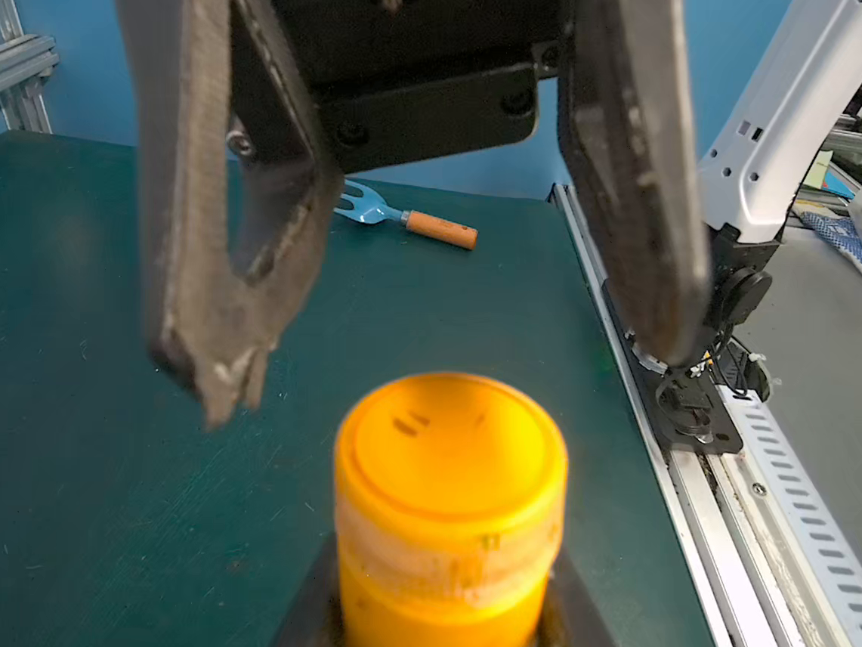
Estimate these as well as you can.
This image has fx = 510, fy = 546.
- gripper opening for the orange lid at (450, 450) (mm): 29
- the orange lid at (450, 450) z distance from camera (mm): 69
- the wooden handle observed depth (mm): 559
